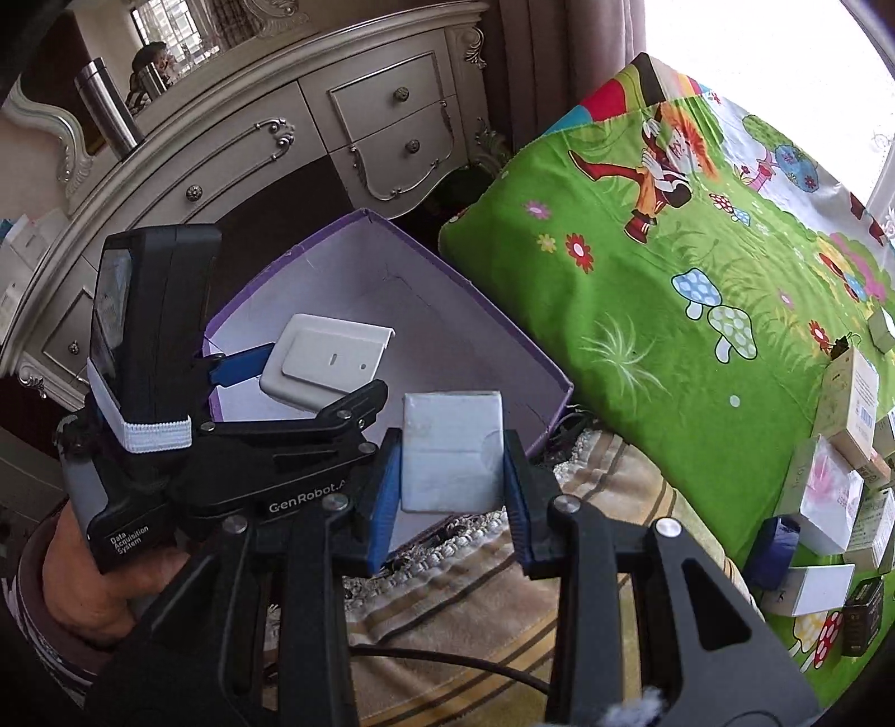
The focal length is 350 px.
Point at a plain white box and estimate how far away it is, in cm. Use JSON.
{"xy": [452, 443], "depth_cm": 10.9}
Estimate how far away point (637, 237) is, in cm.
28.3
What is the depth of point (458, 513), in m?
0.10
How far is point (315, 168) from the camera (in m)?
0.49
